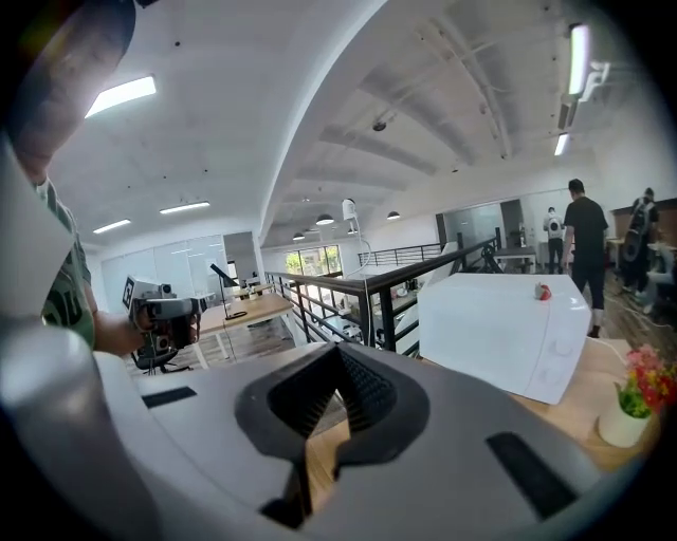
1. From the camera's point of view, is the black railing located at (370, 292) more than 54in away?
No
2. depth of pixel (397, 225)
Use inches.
About 292.0in
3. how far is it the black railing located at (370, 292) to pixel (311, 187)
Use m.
About 5.109m
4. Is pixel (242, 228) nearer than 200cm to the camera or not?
No
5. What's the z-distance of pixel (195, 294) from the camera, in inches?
About 141.0in
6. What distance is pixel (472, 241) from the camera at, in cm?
About 560.8cm
